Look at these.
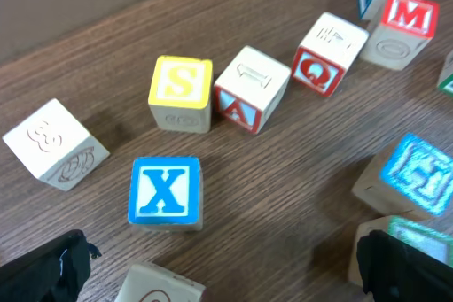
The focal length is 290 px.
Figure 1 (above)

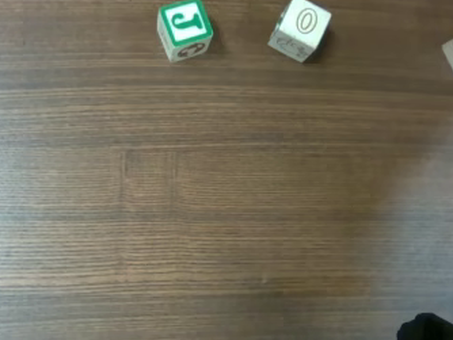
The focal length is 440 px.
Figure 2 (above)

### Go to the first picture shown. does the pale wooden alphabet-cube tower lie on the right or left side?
left

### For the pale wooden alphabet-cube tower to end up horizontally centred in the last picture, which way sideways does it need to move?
left

